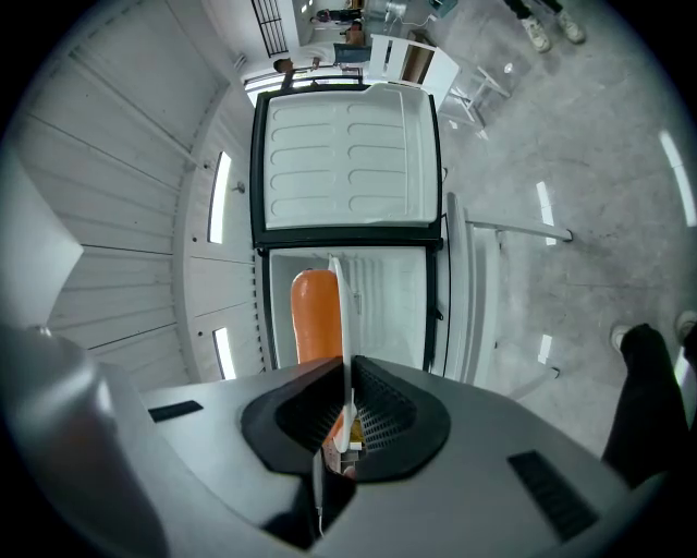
camera proximity the point at (x=469, y=173) vs the point at (x=256, y=243): the point at (x=256, y=243)
the point at (x=218, y=181) depth estimate: 147.0 centimeters
camera-nearest of the point at (x=448, y=255) and the point at (x=392, y=133): the point at (x=392, y=133)
spatial distance the point at (x=469, y=173) to the point at (x=392, y=133): 126.8 centimeters
